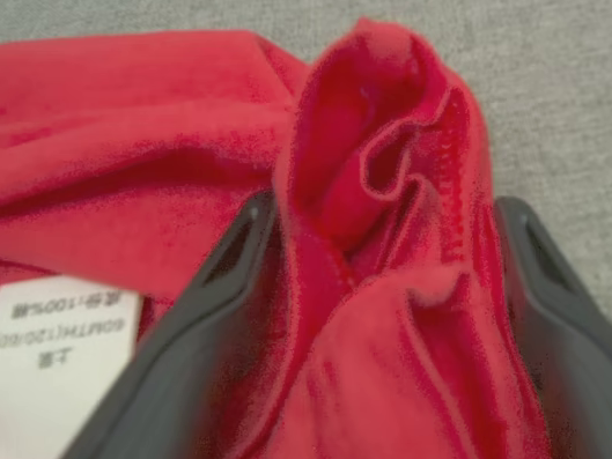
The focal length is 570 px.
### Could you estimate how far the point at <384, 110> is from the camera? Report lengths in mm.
roughly 103 millimeters

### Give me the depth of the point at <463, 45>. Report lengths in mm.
roughly 118 millimeters

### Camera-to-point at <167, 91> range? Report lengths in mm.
roughly 118 millimeters

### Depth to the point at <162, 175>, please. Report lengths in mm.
roughly 110 millimeters

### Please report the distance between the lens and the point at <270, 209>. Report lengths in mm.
roughly 99 millimeters

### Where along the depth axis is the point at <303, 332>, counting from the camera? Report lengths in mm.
roughly 88 millimeters

